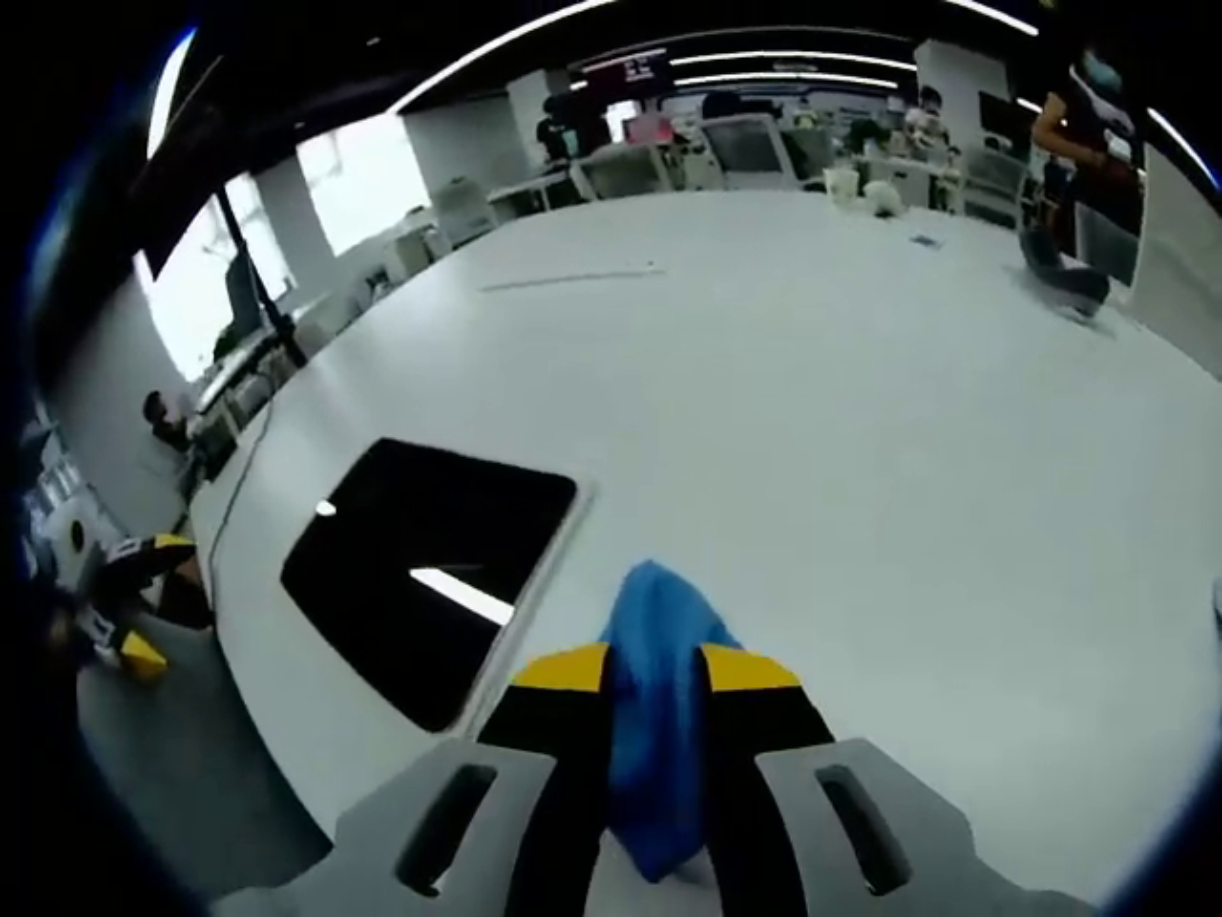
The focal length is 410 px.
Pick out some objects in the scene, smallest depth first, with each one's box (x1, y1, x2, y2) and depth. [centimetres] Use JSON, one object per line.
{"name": "black glass panel", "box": [281, 439, 577, 732], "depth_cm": 19.9}
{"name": "white cup", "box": [823, 166, 859, 208], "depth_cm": 52.9}
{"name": "office chair", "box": [695, 115, 823, 189], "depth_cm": 130.0}
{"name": "office chair", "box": [571, 143, 674, 201], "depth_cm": 154.6}
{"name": "office chair", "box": [433, 178, 496, 250], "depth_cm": 278.6}
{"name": "office chair", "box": [384, 227, 433, 283], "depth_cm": 345.6}

